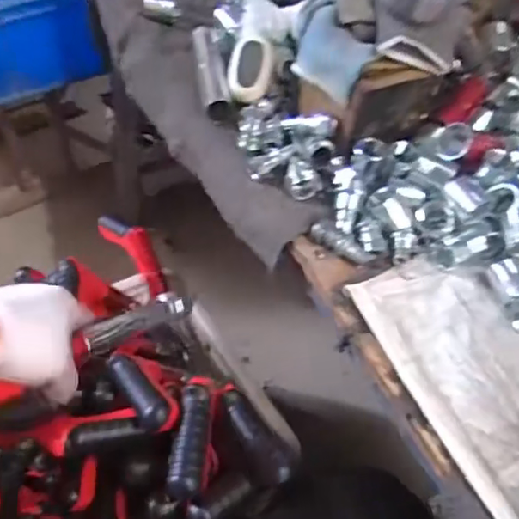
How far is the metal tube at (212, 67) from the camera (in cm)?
58.2
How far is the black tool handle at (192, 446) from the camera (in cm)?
52.5
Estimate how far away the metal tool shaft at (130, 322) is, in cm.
50.9
